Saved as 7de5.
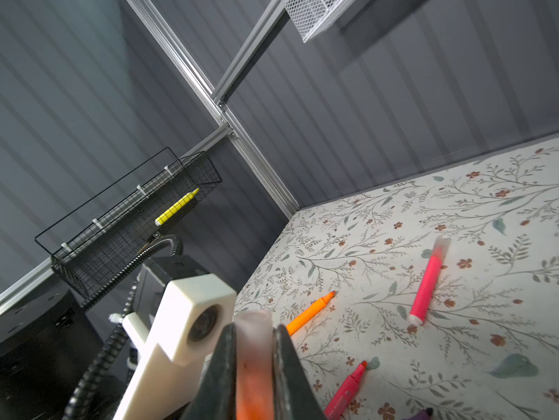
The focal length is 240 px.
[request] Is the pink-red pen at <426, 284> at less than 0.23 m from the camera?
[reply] no
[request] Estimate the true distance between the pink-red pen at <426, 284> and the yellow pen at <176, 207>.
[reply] About 0.46 m apart.
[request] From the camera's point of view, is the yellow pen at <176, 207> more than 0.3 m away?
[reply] yes
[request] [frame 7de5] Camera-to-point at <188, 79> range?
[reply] About 0.74 m from the camera.
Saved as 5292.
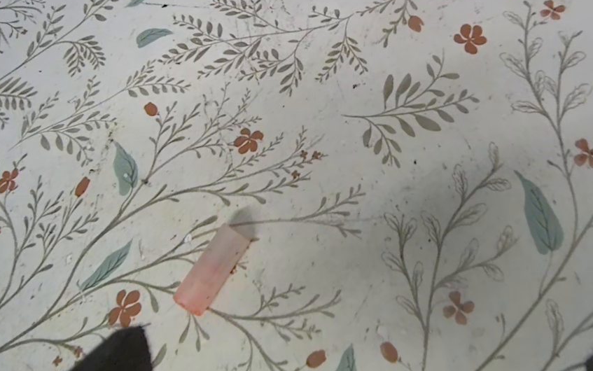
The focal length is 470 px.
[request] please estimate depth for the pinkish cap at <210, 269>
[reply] Depth: 0.23 m.
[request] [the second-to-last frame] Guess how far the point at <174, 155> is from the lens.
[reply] Close to 0.67 m.
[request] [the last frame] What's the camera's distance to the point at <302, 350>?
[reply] The point at <302, 350> sits about 0.22 m away.
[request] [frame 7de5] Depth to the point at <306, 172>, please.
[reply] Estimated at 0.78 m.
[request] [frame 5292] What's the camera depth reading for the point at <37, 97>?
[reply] It's roughly 0.31 m from the lens.
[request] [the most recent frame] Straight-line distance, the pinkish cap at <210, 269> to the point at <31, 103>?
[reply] Around 0.16 m.
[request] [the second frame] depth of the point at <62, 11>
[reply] The camera is 0.32 m from the point at <62, 11>.
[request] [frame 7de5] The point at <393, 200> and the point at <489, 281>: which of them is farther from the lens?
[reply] That's the point at <393, 200>.
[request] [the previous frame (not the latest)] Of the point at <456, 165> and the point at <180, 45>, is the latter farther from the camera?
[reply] yes
